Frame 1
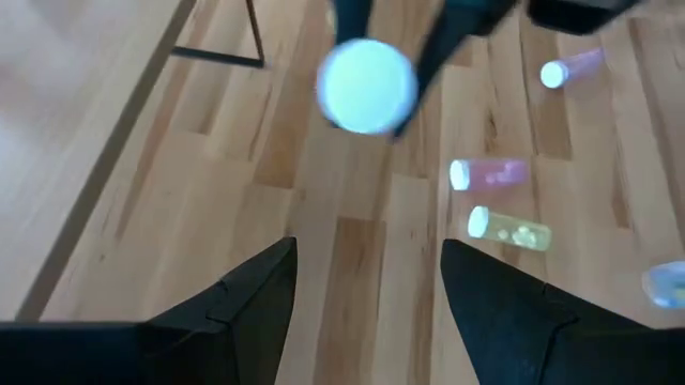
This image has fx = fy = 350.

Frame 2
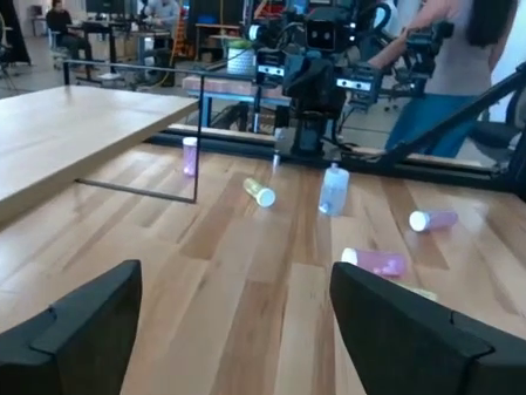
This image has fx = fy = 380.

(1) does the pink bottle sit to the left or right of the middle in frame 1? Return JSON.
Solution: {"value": "right"}
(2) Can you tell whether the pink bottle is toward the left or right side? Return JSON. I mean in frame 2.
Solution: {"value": "right"}
